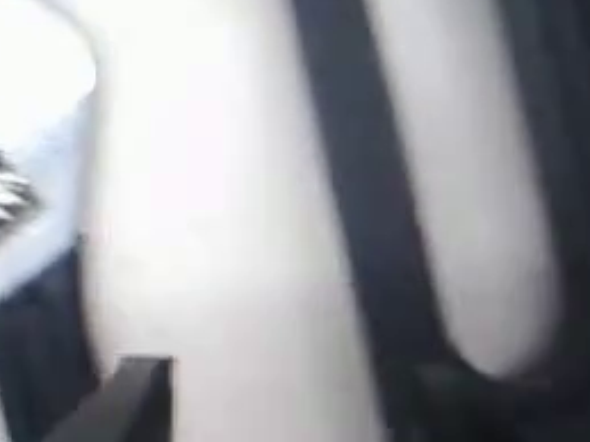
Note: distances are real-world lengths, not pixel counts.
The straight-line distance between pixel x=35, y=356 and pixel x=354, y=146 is 2.7 inches.
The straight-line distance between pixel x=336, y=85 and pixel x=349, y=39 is 0.3 inches.
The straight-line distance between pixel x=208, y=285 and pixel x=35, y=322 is 1.3 inches.
